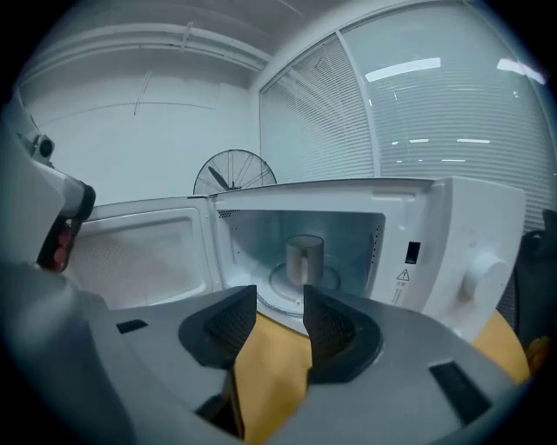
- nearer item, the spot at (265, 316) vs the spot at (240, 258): The spot at (265, 316).
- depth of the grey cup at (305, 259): 24.1 cm.
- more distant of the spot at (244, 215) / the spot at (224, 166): The spot at (224, 166).
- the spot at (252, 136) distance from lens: 139.5 cm.
